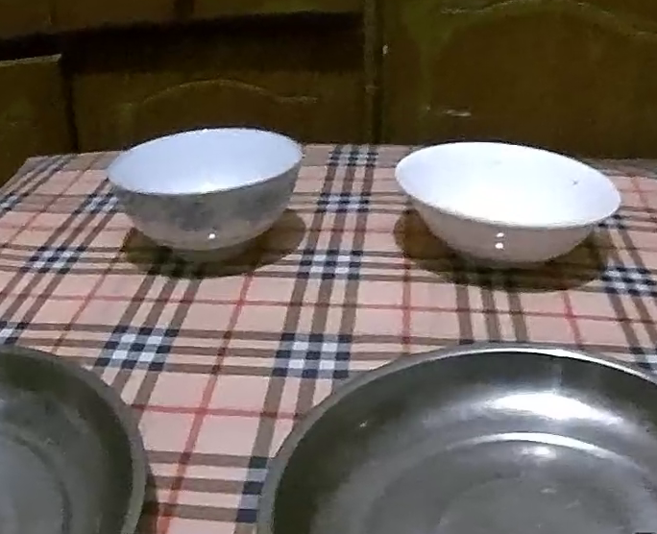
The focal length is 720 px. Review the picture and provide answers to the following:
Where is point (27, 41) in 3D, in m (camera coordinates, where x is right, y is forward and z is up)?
(-0.387, 0.836, 0.299)

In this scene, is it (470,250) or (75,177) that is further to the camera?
(75,177)

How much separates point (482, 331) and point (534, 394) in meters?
0.079

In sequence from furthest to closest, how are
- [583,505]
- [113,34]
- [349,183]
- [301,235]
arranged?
[113,34]
[349,183]
[301,235]
[583,505]

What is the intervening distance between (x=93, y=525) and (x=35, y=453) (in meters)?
0.063

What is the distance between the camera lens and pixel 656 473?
11.43 inches

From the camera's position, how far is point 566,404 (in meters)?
0.327

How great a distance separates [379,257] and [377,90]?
1.294ft

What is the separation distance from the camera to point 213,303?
1.442ft

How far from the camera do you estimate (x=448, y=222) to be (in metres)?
0.437

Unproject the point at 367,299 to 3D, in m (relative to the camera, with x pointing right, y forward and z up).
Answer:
(0.024, 0.439, -0.020)

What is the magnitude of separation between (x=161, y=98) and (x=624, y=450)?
71.5 centimetres

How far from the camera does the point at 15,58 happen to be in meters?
0.847

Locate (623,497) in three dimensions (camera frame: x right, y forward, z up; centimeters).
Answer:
(13.0, 28.4, -9.9)

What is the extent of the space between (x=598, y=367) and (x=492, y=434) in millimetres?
63

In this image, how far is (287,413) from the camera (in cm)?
35.0

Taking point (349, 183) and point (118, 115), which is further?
point (118, 115)

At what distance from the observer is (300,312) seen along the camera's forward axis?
16.89 inches

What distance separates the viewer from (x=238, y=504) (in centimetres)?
29.6

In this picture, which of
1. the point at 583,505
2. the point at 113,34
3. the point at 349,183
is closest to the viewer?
the point at 583,505

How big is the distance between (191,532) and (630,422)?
0.208 metres

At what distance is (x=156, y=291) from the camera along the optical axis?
0.455m
